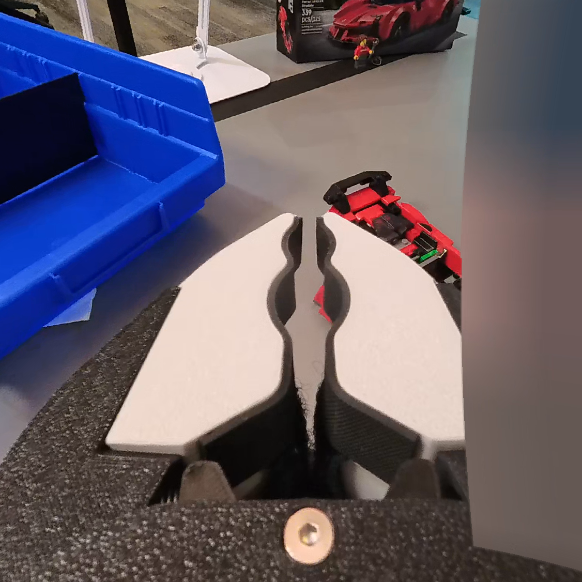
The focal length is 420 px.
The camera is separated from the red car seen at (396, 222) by 30.4 cm.
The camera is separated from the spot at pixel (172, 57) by 54.4 cm.
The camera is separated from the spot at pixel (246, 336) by 8.5 cm.
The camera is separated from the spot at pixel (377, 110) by 47.9 cm.
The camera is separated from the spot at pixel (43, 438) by 7.0 cm.
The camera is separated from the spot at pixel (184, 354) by 8.2 cm.
